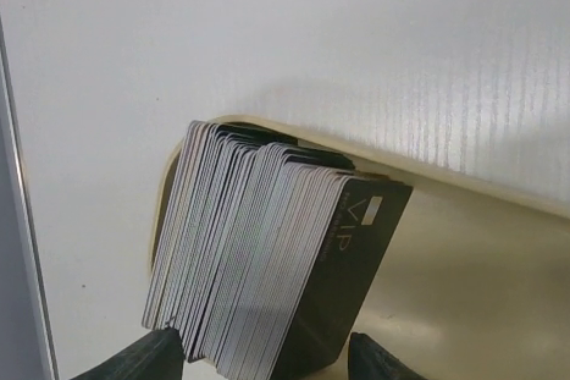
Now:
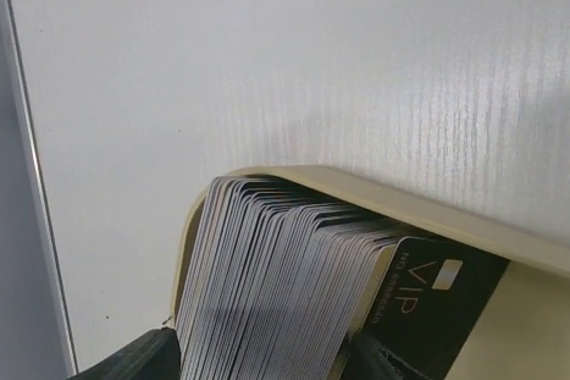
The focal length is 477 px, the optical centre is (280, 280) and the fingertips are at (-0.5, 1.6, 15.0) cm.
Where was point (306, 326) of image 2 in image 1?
[276, 254]
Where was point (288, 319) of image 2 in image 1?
[259, 250]
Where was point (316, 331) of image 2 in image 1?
[285, 259]
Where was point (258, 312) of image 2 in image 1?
[231, 245]
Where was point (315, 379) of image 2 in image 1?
[284, 307]
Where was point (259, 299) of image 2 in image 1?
[233, 233]
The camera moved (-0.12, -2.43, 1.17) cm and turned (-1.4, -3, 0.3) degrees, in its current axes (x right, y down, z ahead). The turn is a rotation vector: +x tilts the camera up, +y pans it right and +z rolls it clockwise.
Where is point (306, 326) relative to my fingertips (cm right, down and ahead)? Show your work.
Same point in image 1: (276, 254)
Lens distortion: small
Corrected for the turn = (276, 254) rotated by (1.4, 3, -0.3) degrees = (301, 242)
Disparity in y = 242 - 326 = -84 px
Pixels from centre = 242 - 280 = -38 px
Depth = (focal length * move down - pixels from centre * move ahead) / disparity = (477 * (-2.43) - (-38) * 1.17) / (-84) = (-1159.11 - (-44.46)) / (-84) = -1114.65 / (-84) = 13.3 cm
Right of the camera = (x - centre x) * depth / focal length = (306 - 280) * 13.3 / 477 = 0.7 cm
Down from the camera = (y - centre y) * depth / focal length = (326 - 280) * 13.3 / 477 = 1.3 cm
Offset = (right, down, depth) - fingertips = (0.7, 1.3, 13.3) - (-0.5, 1.6, 15.0) = (1.2, -0.3, -1.7) cm
Is that point where the fingertips would close? maybe
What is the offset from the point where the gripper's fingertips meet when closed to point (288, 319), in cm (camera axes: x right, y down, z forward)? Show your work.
Same point in image 1: (259, 250)
Lens distortion: small
Corrected for the turn = (259, 250) rotated by (1.4, 3, -0.3) degrees = (284, 238)
Disparity in y = 238 - 319 = -81 px
Pixels from centre = 238 - 280 = -42 px
Depth = (focal length * move down - pixels from centre * move ahead) / disparity = (477 * (-2.43) - (-42) * 1.17) / (-81) = (-1159.11 - (-49.14)) / (-81) = -1109.97 / (-81) = 13.7 cm
Right of the camera = (x - centre x) * depth / focal length = (288 - 280) * 13.7 / 477 = 0.2 cm
Down from the camera = (y - centre y) * depth / focal length = (319 - 280) * 13.7 / 477 = 1.1 cm
Offset = (right, down, depth) - fingertips = (0.2, 1.1, 13.7) - (-0.5, 1.6, 15.0) = (0.7, -0.5, -1.3) cm
Is that point where the fingertips would close? maybe
